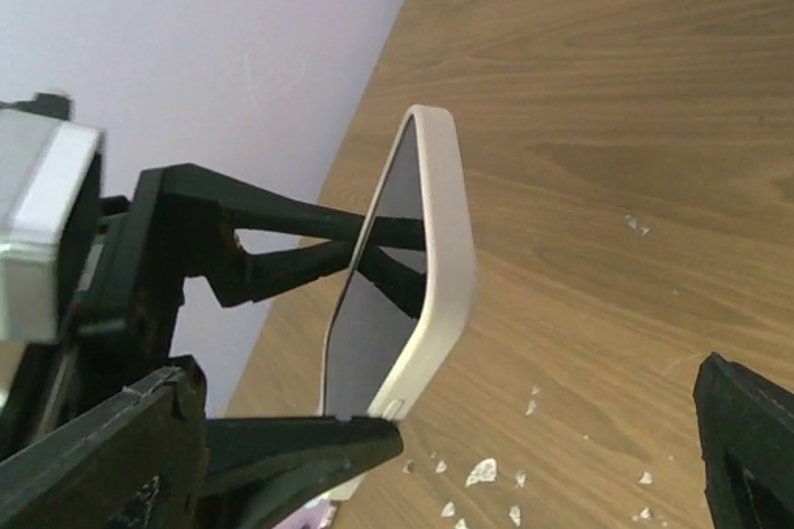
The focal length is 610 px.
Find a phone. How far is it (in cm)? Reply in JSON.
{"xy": [405, 304], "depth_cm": 16.8}
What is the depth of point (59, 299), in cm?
13.9
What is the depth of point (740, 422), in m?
0.080
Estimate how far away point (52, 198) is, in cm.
13.0
